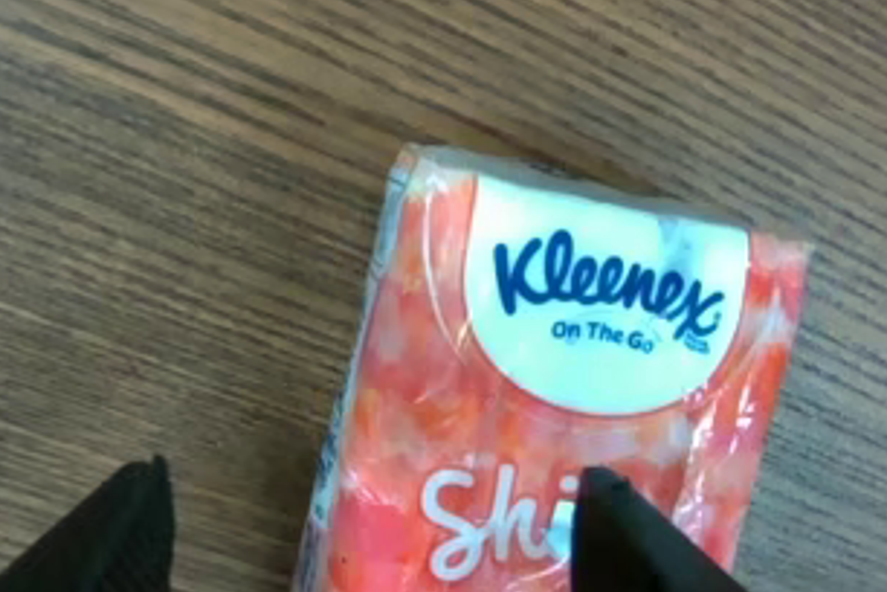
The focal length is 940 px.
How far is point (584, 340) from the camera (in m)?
0.109
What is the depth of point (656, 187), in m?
0.143
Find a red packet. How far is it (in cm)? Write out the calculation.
Pixel: (584, 314)
Opposite edges: (337, 408), (745, 507)
Apparent span = √((745 − 337)² + (507 − 408)²) = 420 px
Physical span ≈ 5.3 cm
Depth = focal length × physical span / apparent span = 940 × 5.3 / 420 = 11.9 cm
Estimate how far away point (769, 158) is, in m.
0.147
